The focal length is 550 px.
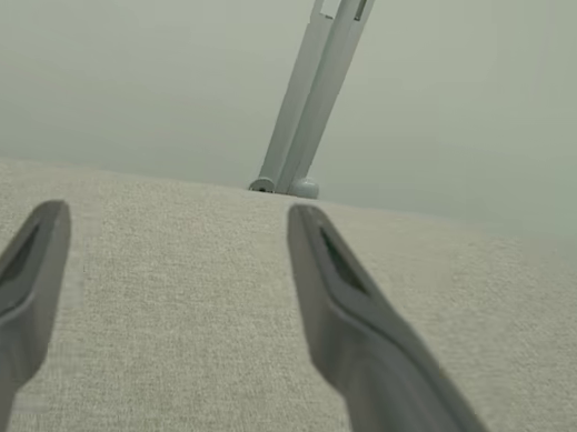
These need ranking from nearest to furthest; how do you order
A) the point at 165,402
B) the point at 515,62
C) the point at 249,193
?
the point at 165,402 → the point at 249,193 → the point at 515,62

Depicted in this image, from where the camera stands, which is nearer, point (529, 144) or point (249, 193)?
point (249, 193)

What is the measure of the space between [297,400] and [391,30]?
574 millimetres

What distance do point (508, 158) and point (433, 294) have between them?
21.90 inches

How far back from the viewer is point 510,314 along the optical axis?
392 millimetres

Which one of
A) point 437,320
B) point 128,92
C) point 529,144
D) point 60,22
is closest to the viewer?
point 437,320

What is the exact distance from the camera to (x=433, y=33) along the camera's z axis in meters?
0.74

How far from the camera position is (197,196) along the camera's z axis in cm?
41.4

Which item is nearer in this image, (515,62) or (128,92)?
(128,92)

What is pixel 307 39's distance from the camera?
68.7 centimetres

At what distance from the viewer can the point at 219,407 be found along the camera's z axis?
239 mm

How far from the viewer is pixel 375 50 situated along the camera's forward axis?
728 mm

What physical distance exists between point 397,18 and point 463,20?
0.283 feet

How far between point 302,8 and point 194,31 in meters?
0.13

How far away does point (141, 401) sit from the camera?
227mm

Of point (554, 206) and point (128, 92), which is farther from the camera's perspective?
point (554, 206)

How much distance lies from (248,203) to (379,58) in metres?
0.39

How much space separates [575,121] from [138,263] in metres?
0.76

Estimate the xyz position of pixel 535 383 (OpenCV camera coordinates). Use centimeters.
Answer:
(13.0, 9.1, 33.4)

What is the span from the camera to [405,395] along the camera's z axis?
73 millimetres

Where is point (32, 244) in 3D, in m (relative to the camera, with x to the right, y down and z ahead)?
(-0.042, 0.005, 0.084)

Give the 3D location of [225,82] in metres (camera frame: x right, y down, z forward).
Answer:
(-0.079, -0.170, 0.682)

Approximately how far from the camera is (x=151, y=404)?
0.745 ft
